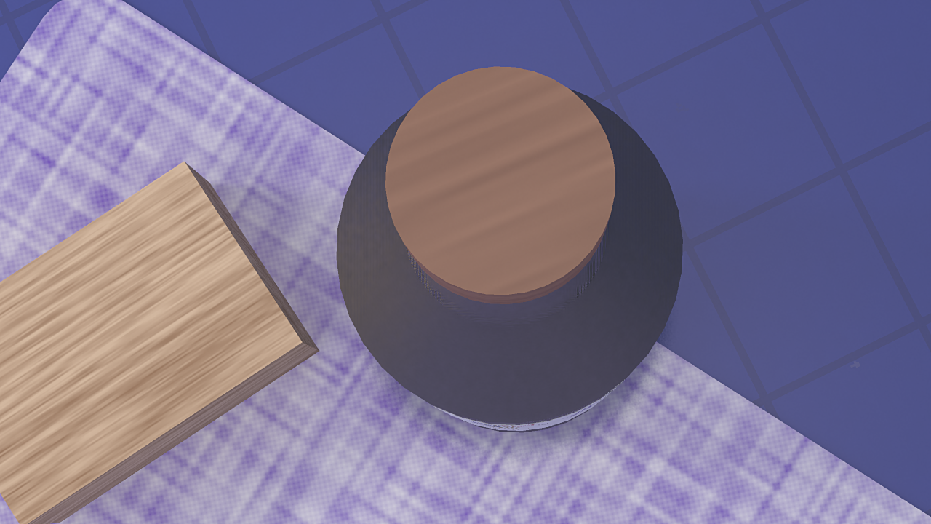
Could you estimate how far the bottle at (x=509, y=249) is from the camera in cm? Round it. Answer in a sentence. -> From where the picture was taken, the bottle at (x=509, y=249) is about 28 cm away.
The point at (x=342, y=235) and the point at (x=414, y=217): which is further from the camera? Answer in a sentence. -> Of the point at (x=342, y=235) and the point at (x=414, y=217), the one farther from the camera is the point at (x=342, y=235).
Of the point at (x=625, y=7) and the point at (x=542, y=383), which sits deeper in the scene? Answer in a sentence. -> When the point at (x=625, y=7) and the point at (x=542, y=383) are compared by camera distance, the farther is the point at (x=625, y=7).
